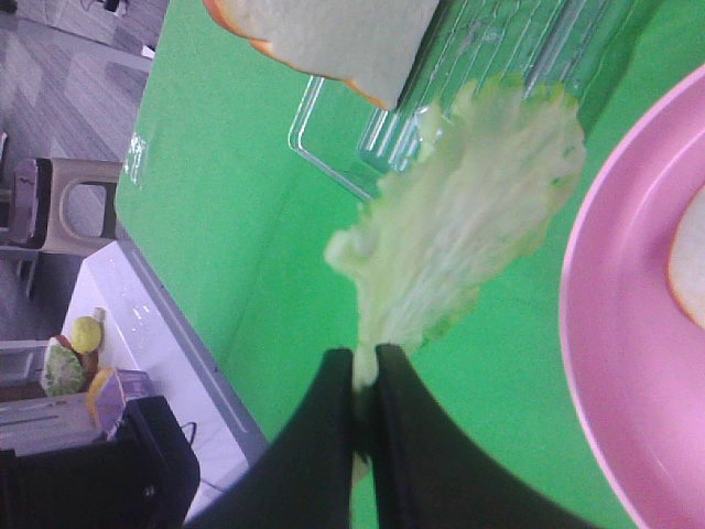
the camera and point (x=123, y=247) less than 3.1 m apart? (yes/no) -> yes
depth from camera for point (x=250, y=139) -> 0.446 m from the camera.
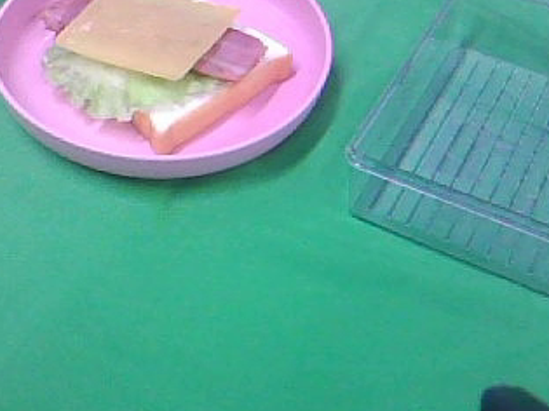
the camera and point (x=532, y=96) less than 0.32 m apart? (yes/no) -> no
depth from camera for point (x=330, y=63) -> 0.518 m from the camera.
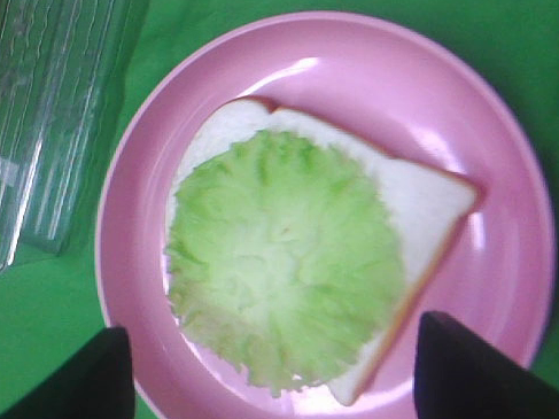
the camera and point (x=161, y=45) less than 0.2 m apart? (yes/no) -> no
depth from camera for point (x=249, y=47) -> 0.271 m from the camera.
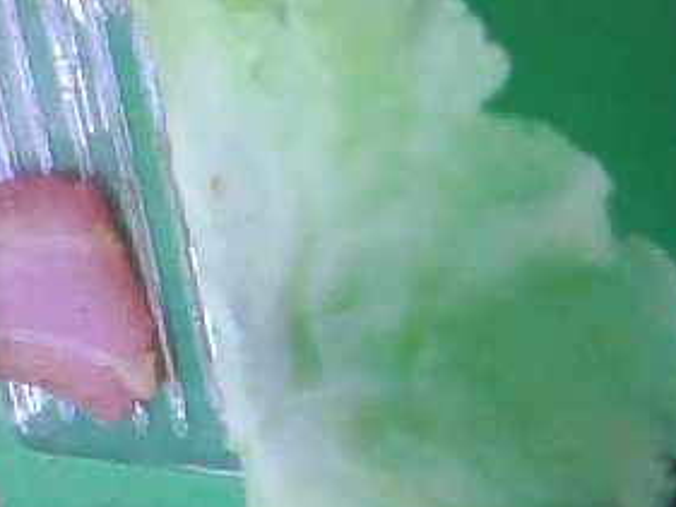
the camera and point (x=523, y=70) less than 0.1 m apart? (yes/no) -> no
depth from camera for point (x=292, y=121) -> 0.118 m from the camera.
